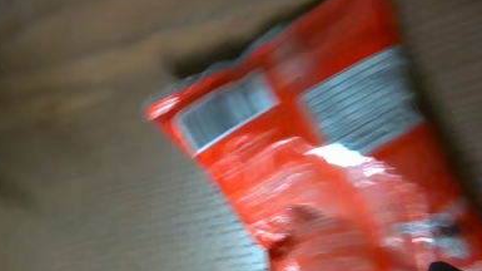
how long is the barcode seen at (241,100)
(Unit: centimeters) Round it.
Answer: 4 cm
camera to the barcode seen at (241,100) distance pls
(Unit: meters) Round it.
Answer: 0.17 m
